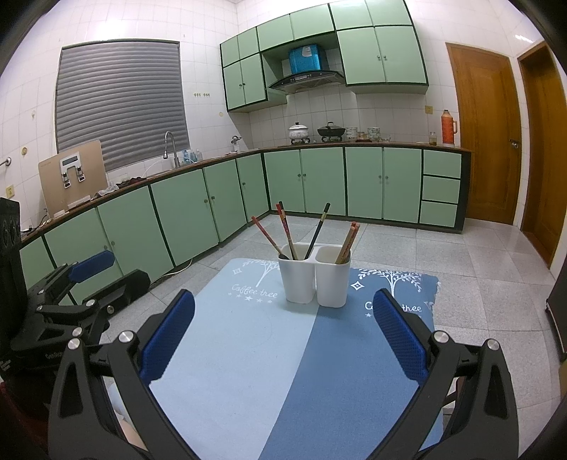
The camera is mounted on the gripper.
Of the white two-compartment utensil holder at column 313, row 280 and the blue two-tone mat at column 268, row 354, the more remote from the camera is the white two-compartment utensil holder.
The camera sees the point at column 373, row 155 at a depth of 1.727 meters.
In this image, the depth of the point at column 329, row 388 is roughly 0.280 meters.
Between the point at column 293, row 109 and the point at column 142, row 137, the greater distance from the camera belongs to the point at column 293, row 109.
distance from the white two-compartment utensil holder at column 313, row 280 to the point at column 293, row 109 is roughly 2.560 meters
